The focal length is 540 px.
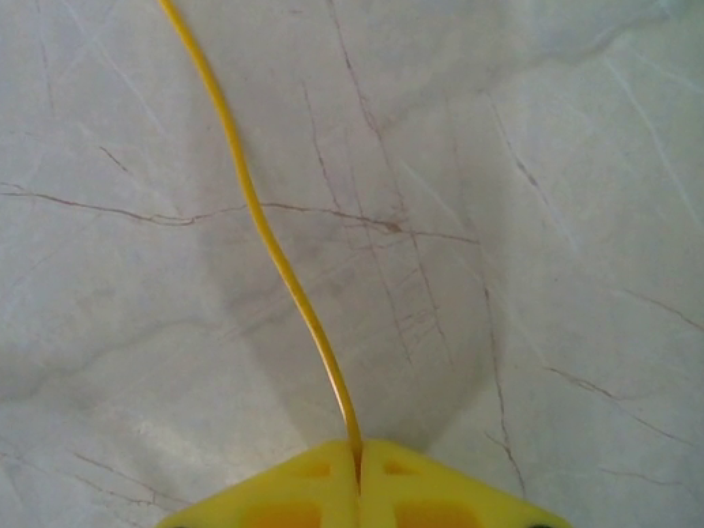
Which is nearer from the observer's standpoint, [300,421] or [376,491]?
[376,491]

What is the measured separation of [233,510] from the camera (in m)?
0.068

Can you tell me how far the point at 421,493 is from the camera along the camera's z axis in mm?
72

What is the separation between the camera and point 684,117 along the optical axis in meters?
0.084

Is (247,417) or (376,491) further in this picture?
(247,417)

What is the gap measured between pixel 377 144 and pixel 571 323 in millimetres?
44

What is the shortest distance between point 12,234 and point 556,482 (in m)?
0.109

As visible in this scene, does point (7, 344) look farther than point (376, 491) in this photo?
Yes

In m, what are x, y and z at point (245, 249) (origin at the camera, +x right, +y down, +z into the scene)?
(-0.019, -0.003, 0.095)

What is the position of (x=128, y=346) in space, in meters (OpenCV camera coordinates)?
(-0.042, 0.015, 0.099)

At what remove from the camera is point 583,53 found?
3.35 inches

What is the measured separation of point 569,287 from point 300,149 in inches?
2.00

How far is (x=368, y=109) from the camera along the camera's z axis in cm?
9.0

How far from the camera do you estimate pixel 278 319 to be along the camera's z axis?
0.095m

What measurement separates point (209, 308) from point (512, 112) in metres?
0.062

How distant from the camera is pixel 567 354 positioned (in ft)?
0.290

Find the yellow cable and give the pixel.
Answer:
[249,198]

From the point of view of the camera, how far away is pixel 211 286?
0.096 meters
